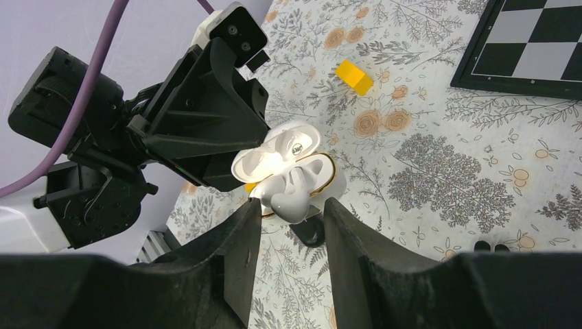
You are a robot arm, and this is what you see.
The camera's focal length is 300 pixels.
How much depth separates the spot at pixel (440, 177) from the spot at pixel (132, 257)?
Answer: roughly 385 millimetres
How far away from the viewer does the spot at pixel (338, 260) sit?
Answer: roughly 100 millimetres
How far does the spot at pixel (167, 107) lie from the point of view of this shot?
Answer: roughly 195 millimetres
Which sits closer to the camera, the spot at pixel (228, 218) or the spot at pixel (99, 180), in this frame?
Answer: the spot at pixel (228, 218)
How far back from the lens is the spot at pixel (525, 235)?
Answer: roughly 250 millimetres
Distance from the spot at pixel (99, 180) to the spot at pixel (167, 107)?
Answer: roughly 125 millimetres
